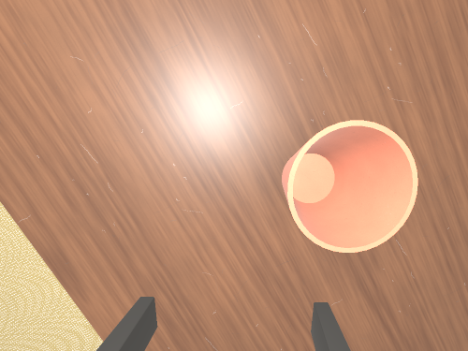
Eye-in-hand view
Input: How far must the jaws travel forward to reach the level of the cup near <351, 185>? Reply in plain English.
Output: The fingertips would draw level with the cup near <351, 185> after a forward move of 7.5 cm.
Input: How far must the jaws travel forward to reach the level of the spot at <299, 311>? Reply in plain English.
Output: The fingertips would draw level with the spot at <299, 311> after a forward move of 9.1 cm.
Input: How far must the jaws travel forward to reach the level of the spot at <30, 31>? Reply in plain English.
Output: The fingertips would draw level with the spot at <30, 31> after a forward move of 10.3 cm.
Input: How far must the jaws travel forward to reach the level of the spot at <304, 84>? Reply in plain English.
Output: The fingertips would draw level with the spot at <304, 84> after a forward move of 11.4 cm.
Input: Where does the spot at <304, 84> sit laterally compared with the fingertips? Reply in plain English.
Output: The lateral offset of the spot at <304, 84> from the gripper fingertips is 5.5 cm to the right.
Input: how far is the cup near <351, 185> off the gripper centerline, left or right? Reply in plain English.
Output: Relative to the jaws, the side-to-side position of the cup near <351, 185> is 9.1 cm to the right.
